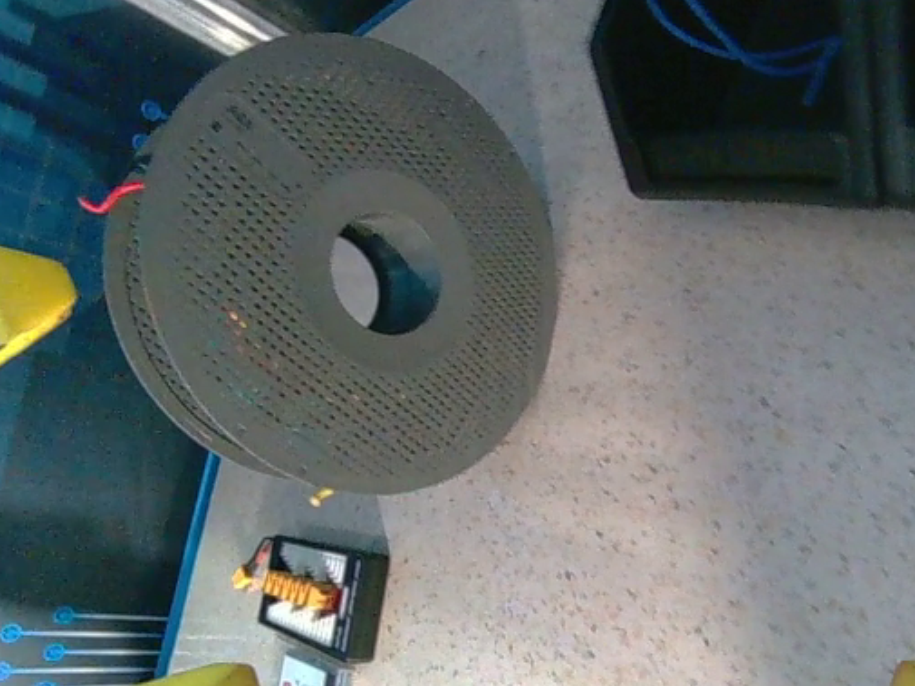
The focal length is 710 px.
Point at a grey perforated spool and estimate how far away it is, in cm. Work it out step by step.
Pixel: (316, 134)
Endpoints: (242, 54), (452, 473)
Size in pixels = sqrt((452 - 242)**2 + (473 - 54)**2) = 469 px
Real size ~ 19.2 cm
Distance = focal length * real size / size in pixels = 710 * 19.2 / 469 = 29.1 cm
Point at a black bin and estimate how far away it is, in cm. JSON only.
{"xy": [711, 129], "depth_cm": 27.0}
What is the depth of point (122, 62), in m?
0.706
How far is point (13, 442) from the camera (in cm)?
66.2
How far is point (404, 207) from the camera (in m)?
0.317
